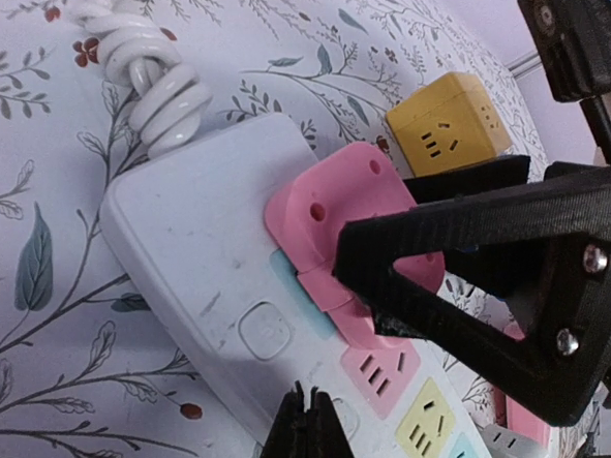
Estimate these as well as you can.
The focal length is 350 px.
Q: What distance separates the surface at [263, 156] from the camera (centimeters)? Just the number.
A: 11.7
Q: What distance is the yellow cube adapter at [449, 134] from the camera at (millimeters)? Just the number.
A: 195
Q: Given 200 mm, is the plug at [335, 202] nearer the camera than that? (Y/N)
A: Y.
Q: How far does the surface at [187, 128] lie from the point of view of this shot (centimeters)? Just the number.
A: 10.8
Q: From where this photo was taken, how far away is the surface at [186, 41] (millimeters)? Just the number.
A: 150
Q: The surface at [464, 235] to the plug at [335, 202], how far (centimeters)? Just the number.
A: 4.4
